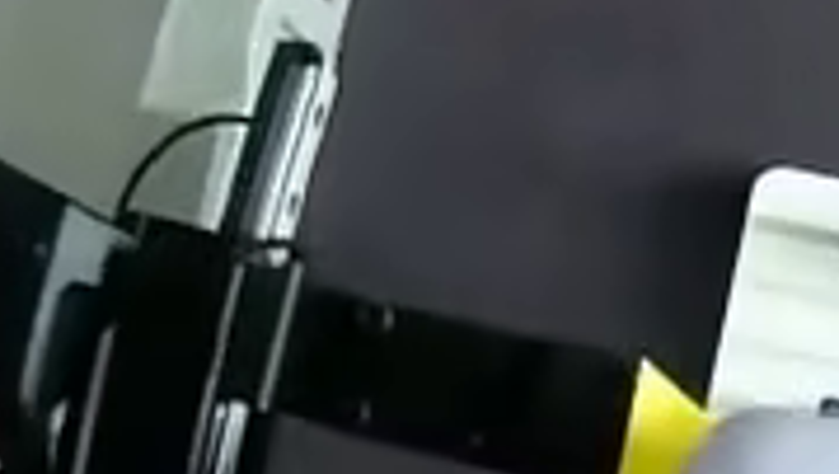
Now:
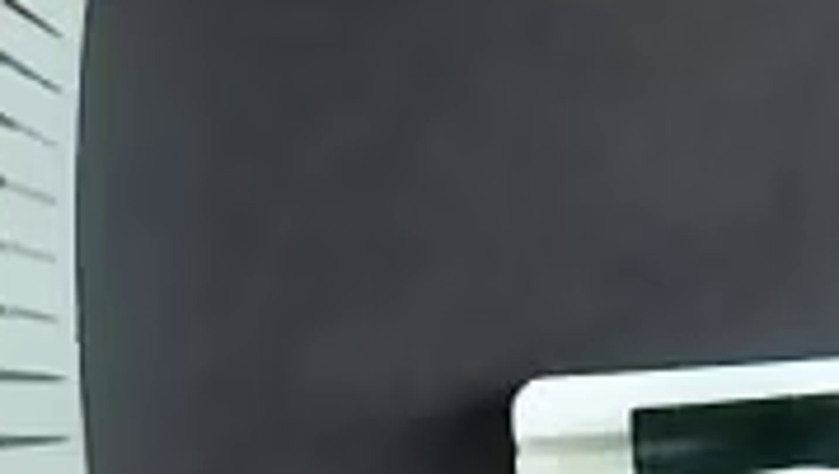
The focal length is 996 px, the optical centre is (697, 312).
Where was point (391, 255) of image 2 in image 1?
[671, 34]
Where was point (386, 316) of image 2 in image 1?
[653, 83]
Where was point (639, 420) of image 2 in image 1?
out of view
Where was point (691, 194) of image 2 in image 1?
out of view
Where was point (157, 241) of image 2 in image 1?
out of view
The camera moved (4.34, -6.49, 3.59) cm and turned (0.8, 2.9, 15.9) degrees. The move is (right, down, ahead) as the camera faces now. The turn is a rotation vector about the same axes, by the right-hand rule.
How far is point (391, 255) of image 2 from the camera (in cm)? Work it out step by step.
Match in image 1: (671, 34)
Lens distortion: too large to triangulate
Depth: about 29.6 cm
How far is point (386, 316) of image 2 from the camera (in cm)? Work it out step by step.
Match in image 1: (653, 83)
Lens distortion: too large to triangulate
Depth: about 29.4 cm
